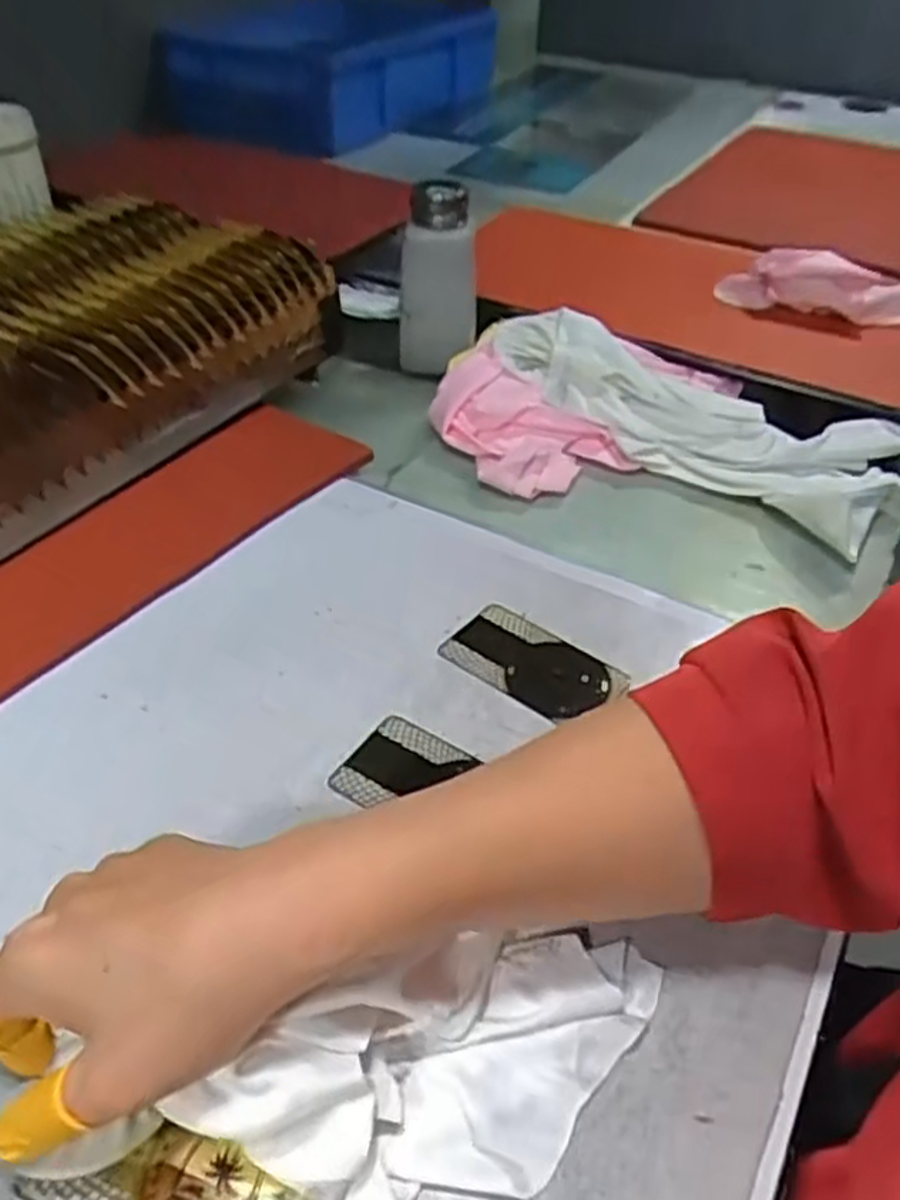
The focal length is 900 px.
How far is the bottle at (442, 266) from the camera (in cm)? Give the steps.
Opposite edges: (438, 179), (437, 376)
True span ≈ 13.9 cm
Span in the image = √((438 − 437)² + (376 − 179)²) = 197 px
Distance = focal length × true span ÷ span in the image = 900 × 13.9 ÷ 197 = 63.5 cm
